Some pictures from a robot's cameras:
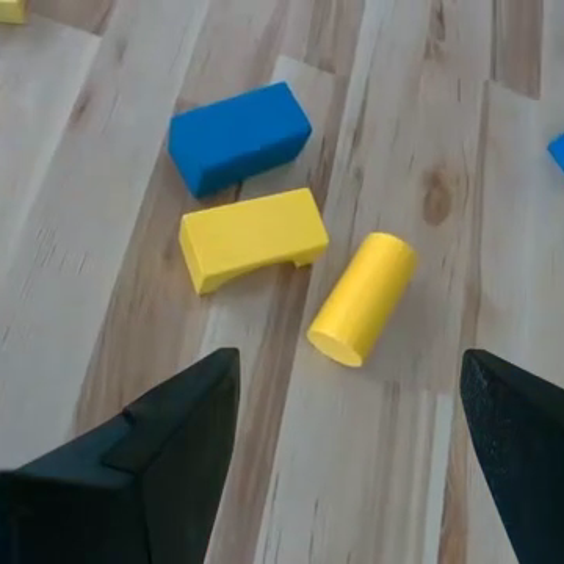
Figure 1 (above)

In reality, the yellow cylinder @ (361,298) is 2.9cm wide.
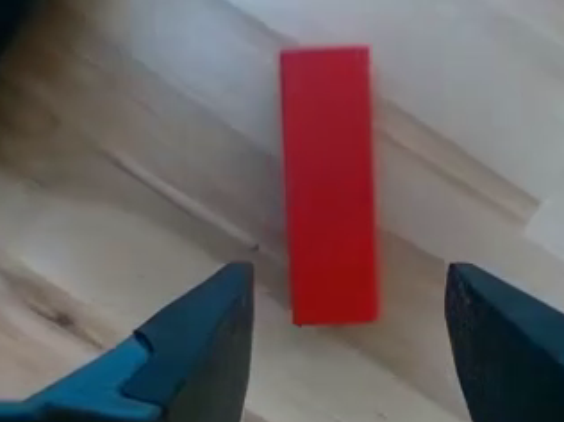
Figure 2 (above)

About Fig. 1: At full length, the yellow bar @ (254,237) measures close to 6.2cm.
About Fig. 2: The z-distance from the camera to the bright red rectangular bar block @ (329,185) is 15.6cm.
